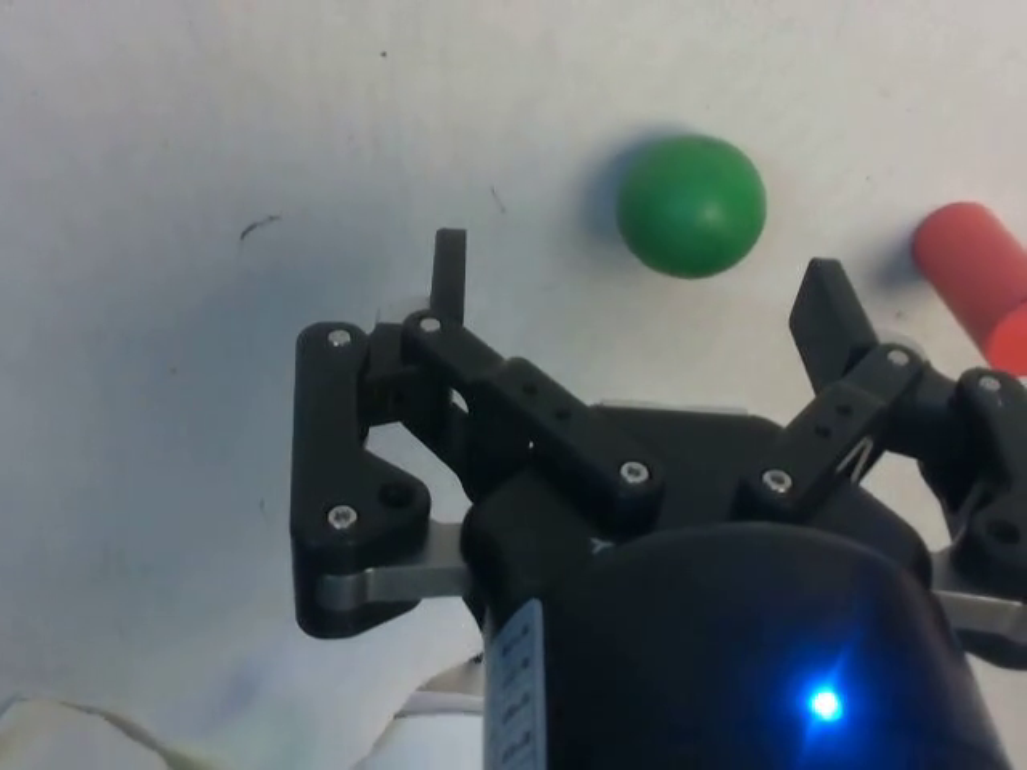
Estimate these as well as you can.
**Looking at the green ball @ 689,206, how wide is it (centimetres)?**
4.3 cm

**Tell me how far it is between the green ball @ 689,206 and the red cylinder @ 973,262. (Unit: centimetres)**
9.7 cm

